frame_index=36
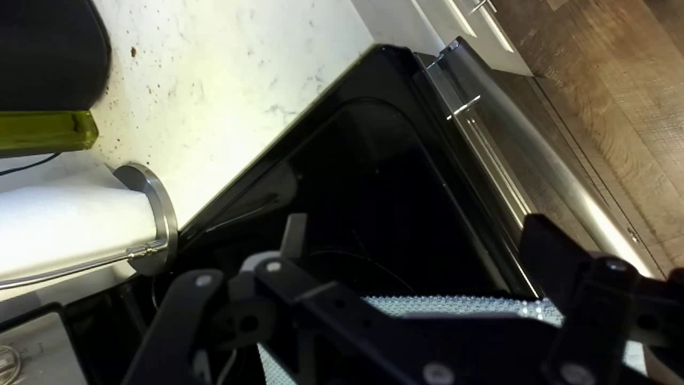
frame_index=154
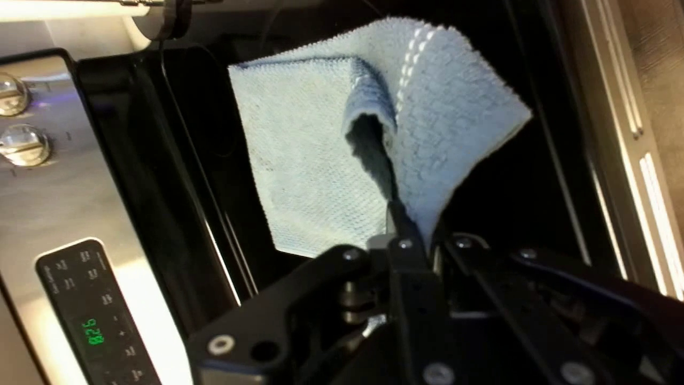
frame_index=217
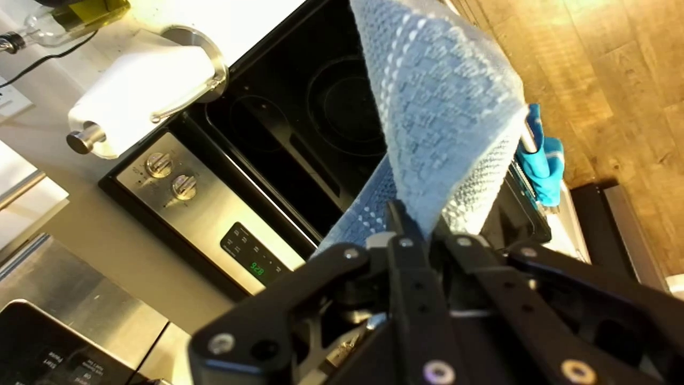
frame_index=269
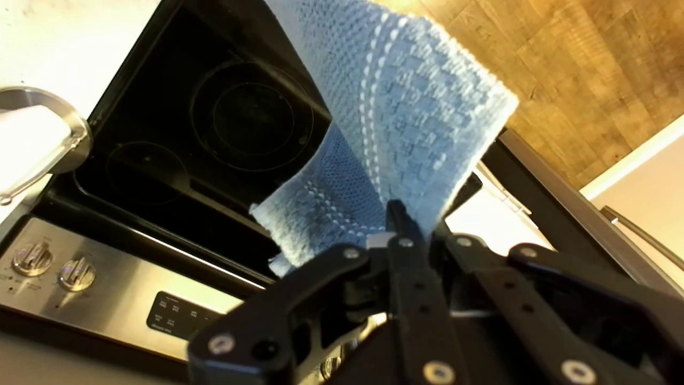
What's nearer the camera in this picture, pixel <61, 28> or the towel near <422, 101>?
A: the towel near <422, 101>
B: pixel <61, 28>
A

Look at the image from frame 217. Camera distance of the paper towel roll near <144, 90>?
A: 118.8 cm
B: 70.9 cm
B

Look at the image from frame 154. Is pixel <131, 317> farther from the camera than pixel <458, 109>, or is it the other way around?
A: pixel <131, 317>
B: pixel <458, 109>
A

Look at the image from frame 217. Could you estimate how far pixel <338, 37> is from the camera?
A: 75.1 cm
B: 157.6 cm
A

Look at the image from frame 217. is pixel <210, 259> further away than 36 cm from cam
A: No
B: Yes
B

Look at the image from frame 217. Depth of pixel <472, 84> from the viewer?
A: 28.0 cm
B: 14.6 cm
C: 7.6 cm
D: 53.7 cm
B

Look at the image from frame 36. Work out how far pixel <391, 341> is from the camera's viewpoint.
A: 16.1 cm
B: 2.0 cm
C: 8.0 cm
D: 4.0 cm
C

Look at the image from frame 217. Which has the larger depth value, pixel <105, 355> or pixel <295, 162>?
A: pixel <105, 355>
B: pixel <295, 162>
B

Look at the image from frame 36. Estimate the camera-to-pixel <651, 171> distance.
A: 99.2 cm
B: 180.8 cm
A

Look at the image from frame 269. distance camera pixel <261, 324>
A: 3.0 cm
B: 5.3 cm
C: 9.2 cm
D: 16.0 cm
C

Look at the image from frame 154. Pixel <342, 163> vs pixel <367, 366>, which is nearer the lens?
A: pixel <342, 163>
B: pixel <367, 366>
B

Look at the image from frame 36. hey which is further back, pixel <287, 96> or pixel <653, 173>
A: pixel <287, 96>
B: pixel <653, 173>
B

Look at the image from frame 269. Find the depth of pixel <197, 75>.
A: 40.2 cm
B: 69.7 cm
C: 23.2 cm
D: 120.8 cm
B

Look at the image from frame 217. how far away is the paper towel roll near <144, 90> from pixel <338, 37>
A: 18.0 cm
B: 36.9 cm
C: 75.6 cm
B

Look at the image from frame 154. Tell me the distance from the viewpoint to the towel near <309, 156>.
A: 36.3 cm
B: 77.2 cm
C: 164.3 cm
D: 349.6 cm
A

